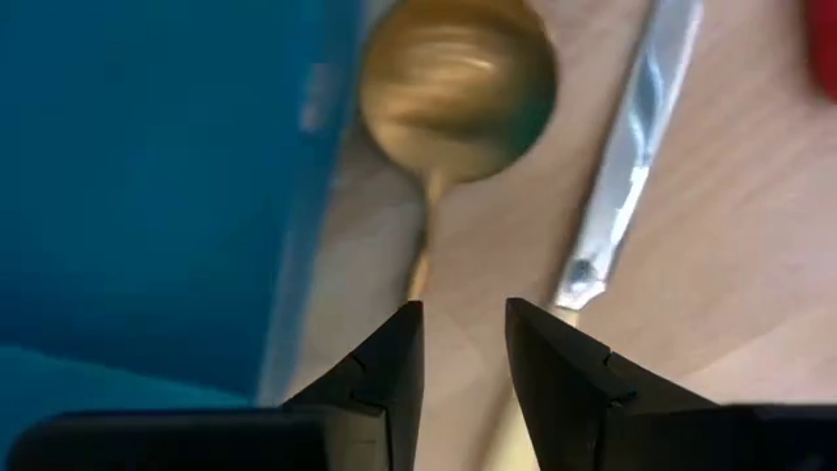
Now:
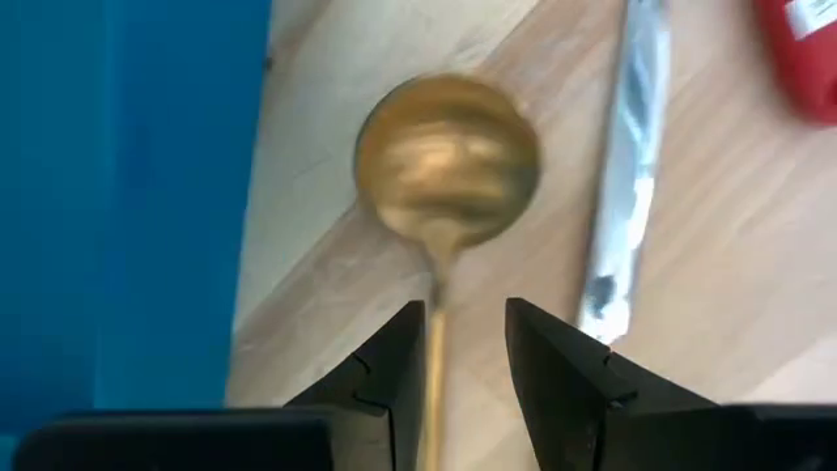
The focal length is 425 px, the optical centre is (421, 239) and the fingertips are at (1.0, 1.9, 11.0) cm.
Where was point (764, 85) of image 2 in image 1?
[791, 58]
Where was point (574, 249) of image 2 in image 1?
[569, 203]
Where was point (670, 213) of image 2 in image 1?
[671, 178]
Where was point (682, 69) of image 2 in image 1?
[714, 26]
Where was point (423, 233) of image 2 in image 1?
[418, 163]
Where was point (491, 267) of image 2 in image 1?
[483, 208]
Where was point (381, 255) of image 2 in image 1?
[371, 178]
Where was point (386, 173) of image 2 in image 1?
[390, 84]
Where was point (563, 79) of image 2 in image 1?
[592, 16]
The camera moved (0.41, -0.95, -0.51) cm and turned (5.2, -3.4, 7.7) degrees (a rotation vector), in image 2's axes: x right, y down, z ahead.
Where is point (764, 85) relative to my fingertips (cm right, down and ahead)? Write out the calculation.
In image 1: (791, 58)
Lens distortion: small
With the camera's turn undone = (791, 58) rotated by (-5.2, 3.4, -7.7) degrees = (795, 44)
Disparity in y = 44 - 85 = -41 px
Pixels from centre = 44 - 239 = -195 px
Depth = (focal length × move down - pixels from centre × move ahead) / disparity = (425 × (-0.95) - (-195) × (-0.51)) / (-41) = (-403.75 - 99.45) / (-41) = -503.2 / (-41) = 12.3 cm
Right of the camera ≈ 10.1 cm
Down from the camera ≈ -4.5 cm
From the fingertips = (right, down, depth) - fingertips = (10.1, -4.5, 12.3) - (1.0, 1.9, 11.0) = (9.1, -6.4, 1.3) cm
If I closed now, would that point be between the fingertips? no
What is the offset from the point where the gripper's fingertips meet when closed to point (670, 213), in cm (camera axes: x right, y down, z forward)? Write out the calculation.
In image 1: (671, 178)
Lens distortion: small
With the camera's turn undone = (671, 178) rotated by (-5.2, 3.4, -7.7) degrees = (694, 180)
Disparity in y = 180 - 213 = -33 px
Pixels from centre = 180 - 239 = -59 px
Depth = (focal length × move down - pixels from centre × move ahead) / disparity = (425 × (-0.95) - (-59) × (-0.51)) / (-33) = (-403.75 - 30.09) / (-33) = -433.84 / (-33) = 13.1 cm
Right of the camera = (x - centre x) × depth / focal length = (670 - 421) × 13.1 / 425 = 7.7 cm
Down from the camera = (y - centre y) × depth / focal length = (213 - 239) × 13.1 / 425 = -0.8 cm
From the fingertips = (right, down, depth) - fingertips = (7.7, -0.8, 13.1) - (1.0, 1.9, 11.0) = (6.7, -2.7, 2.1) cm
If I closed now, would that point be between the fingertips? no
